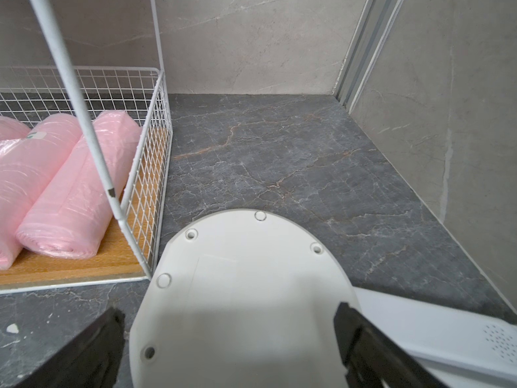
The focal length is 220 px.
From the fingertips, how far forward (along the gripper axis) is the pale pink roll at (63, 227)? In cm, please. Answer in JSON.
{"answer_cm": 6.2}
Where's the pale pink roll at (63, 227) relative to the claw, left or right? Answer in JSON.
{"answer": "left"}
